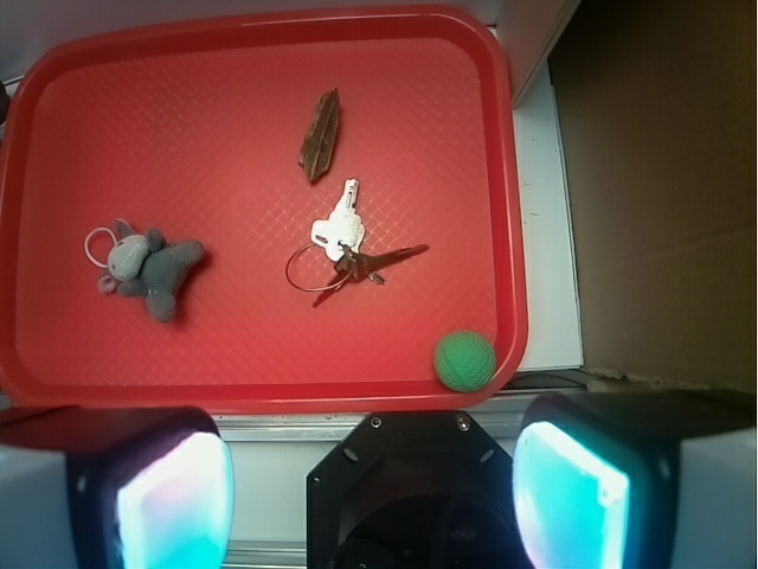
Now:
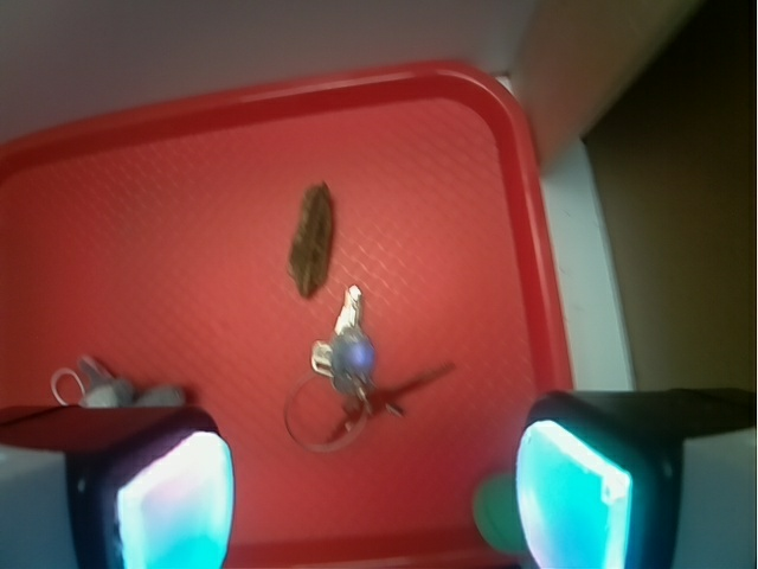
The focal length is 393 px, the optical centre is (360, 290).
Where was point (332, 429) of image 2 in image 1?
[323, 288]
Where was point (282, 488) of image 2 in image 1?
[276, 338]
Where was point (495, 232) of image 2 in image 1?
[471, 146]
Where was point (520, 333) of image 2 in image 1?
[484, 227]
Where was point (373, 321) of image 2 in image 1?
[365, 206]
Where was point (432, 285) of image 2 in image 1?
[416, 182]
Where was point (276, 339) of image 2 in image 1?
[283, 216]
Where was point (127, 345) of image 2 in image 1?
[155, 213]
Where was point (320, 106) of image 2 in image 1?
[338, 34]
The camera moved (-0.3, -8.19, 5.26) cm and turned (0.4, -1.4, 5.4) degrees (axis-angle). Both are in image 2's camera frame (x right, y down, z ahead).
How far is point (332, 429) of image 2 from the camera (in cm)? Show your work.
In image 1: (323, 288)
Lens distortion: small
With the camera's turn undone = (323, 288) rotated by (-0.4, 1.4, -5.4) degrees = (333, 294)
Parallax in y = 294 - 429 = -135 px
Pixels from centre = 294 - 290 = 4 px
Depth = (focal length * move down - pixels from centre * move ahead) / parallax = (393 * (-8.19) - 4 * 5.26) / (-135) = (-3218.67 - 21.04) / (-135) = -3239.71 / (-135) = 24.0 cm
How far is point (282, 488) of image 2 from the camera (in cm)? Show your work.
In image 1: (276, 338)
Lens distortion: small
With the camera's turn undone = (276, 338) rotated by (-0.4, 1.4, -5.4) degrees = (291, 348)
Parallax in y = 348 - 488 = -140 px
Pixels from centre = 348 - 290 = 58 px
Depth = (focal length * move down - pixels from centre * move ahead) / parallax = (393 * (-8.19) - 58 * 5.26) / (-140) = (-3218.67 - 305.08) / (-140) = -3523.75 / (-140) = 25.2 cm
